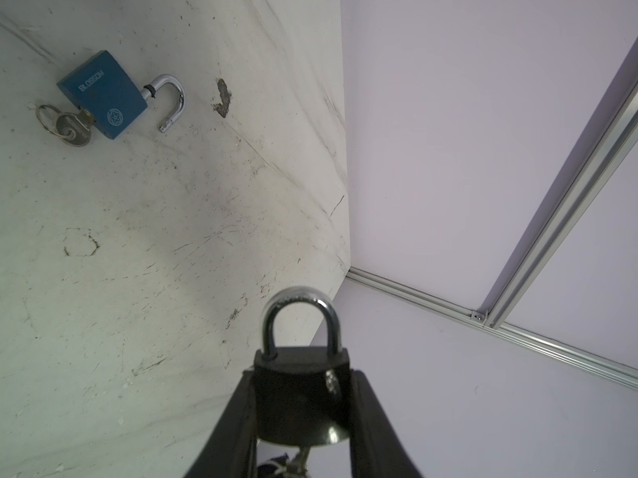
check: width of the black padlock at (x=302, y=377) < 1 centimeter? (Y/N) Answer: N
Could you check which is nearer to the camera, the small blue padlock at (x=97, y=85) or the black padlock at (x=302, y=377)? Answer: the black padlock
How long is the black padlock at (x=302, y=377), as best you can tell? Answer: 4.8 centimeters
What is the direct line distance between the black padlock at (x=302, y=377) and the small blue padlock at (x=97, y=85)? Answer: 19.8 centimeters
